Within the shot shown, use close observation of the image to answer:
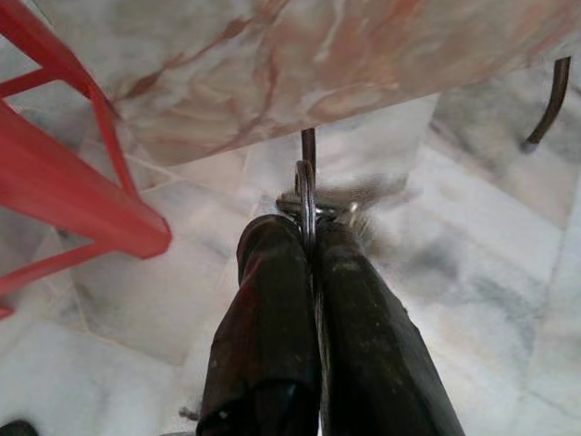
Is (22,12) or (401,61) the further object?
(22,12)

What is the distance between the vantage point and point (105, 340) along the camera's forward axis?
63.6 centimetres

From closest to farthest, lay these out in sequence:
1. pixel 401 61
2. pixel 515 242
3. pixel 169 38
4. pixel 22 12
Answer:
pixel 169 38 → pixel 401 61 → pixel 22 12 → pixel 515 242

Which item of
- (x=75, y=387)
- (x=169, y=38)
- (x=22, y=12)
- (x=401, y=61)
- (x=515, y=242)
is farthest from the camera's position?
(x=515, y=242)

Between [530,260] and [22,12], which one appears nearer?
[22,12]

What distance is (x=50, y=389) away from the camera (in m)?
0.62

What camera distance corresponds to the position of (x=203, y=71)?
0.29m

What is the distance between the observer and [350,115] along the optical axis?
44.6cm

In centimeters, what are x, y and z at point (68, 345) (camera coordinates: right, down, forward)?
(-37.5, 21.6, 63.3)

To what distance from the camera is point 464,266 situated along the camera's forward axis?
27.38 inches

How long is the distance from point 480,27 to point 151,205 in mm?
574

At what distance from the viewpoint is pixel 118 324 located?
0.64 m

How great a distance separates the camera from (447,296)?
687 mm

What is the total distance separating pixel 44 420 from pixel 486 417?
73.3 cm

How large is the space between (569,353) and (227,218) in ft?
2.16

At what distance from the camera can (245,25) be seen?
261 millimetres

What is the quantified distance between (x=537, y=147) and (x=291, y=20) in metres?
0.71

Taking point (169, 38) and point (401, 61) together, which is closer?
point (169, 38)

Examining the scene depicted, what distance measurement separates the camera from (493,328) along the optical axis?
675mm

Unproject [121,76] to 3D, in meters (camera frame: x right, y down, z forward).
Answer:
(-0.123, -0.103, 0.270)

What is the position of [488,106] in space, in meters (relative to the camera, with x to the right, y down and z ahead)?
(0.414, -0.232, 0.778)

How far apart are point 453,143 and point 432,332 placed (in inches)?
14.69

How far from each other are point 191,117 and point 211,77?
0.06 m
